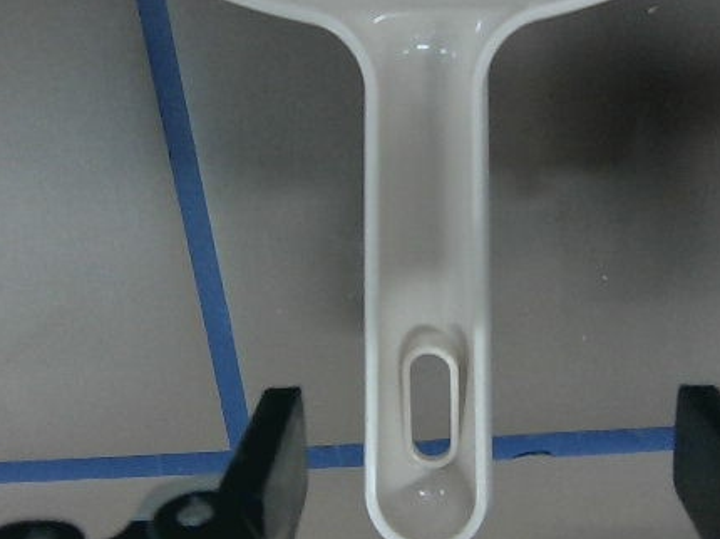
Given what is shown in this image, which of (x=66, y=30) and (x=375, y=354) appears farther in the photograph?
(x=66, y=30)

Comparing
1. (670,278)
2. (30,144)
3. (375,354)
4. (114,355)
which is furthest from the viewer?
(114,355)

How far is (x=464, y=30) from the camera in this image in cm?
20.2

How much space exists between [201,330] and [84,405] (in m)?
0.059

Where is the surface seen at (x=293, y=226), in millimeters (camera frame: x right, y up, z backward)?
(-23, 15, -276)

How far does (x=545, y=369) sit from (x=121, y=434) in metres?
0.164

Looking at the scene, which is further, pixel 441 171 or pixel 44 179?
pixel 44 179

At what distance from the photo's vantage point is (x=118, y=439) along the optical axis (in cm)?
31.7

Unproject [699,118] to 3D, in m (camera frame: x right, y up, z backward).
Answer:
(0.109, 0.049, -0.241)

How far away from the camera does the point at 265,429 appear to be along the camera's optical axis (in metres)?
0.135

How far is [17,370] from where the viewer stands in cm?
31.4

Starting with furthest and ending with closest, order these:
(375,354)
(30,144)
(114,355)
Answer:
(114,355) → (30,144) → (375,354)

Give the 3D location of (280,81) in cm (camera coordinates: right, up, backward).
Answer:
(-2.6, 6.3, -26.1)

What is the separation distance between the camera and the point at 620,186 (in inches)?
9.95

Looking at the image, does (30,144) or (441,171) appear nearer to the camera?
(441,171)

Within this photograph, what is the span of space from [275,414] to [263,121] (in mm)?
147

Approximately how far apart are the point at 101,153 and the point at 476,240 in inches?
6.03

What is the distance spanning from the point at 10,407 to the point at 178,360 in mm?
72

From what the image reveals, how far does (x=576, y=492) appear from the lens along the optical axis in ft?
0.959

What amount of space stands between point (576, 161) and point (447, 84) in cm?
7.4

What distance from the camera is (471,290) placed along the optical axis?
0.614ft

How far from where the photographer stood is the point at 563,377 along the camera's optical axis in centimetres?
27.8

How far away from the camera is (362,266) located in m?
0.277
